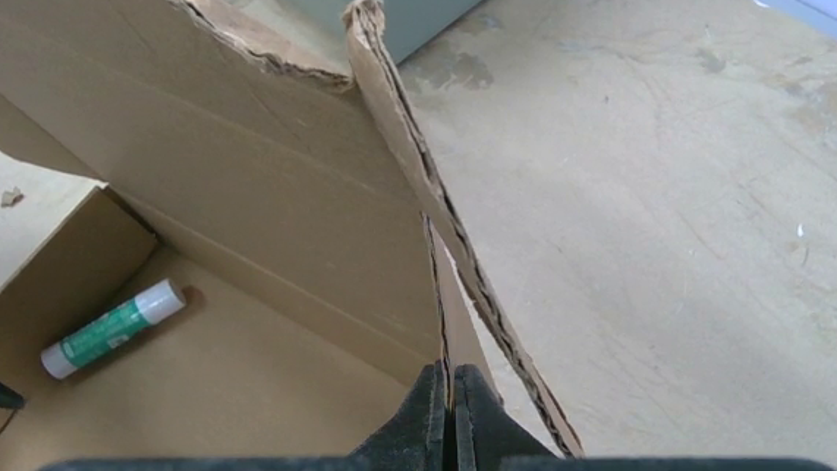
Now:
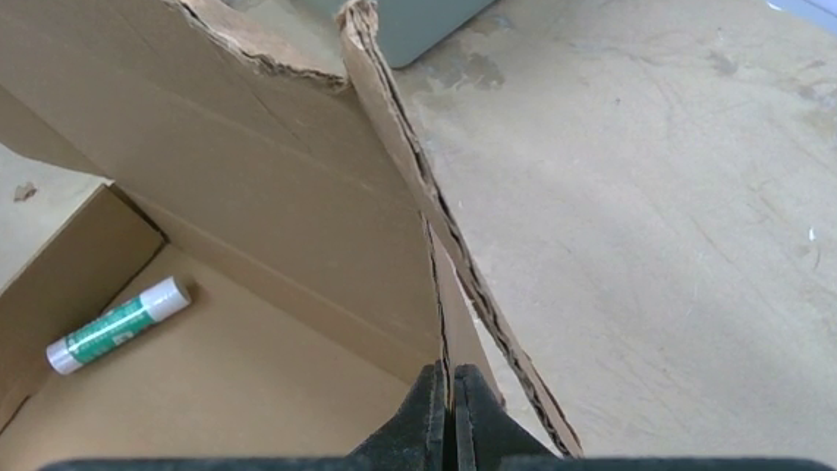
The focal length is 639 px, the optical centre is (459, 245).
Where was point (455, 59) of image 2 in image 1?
[443, 59]
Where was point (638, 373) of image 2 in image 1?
[629, 371]
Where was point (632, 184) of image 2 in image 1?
[621, 182]
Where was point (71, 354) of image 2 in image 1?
[66, 358]
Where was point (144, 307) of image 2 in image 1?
[139, 310]
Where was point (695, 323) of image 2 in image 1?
[685, 320]
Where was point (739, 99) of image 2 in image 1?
[727, 96]
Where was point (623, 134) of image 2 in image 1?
[612, 132]
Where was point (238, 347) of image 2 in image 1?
[229, 350]
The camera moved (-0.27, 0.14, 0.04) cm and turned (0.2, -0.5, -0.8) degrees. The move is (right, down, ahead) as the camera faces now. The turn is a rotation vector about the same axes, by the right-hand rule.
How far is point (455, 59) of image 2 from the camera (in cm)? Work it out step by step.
Match in image 1: (443, 59)
Lens distortion: small
With the camera's turn undone = (443, 59) rotated by (-0.2, 0.5, 0.8) degrees = (451, 61)
Parallax in x = 451 - 455 = -4 px, too small to triangulate
Depth by eye: about 45.7 cm
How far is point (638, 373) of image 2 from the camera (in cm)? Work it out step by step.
Match in image 1: (629, 371)
Lens distortion: small
With the camera's turn undone = (629, 371) rotated by (-0.2, 0.5, 0.8) degrees = (633, 376)
Parallax in x = 633 - 638 = -5 px, too small to triangulate
Depth by eye: about 33.9 cm
